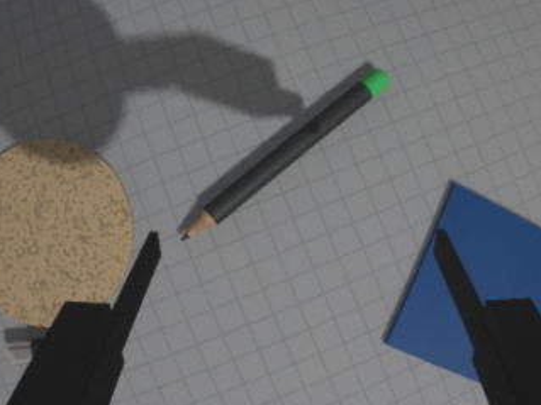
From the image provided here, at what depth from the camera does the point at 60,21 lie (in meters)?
0.273

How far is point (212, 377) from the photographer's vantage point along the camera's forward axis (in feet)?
0.838

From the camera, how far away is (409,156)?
0.272m

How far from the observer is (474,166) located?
0.273 meters

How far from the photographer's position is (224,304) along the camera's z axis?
260mm

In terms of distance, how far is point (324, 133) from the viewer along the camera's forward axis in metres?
0.262

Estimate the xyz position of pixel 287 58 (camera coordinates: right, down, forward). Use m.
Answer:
(0.009, -0.077, 0.275)

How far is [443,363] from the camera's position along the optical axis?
25.7cm

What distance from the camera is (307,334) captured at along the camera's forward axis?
0.260m
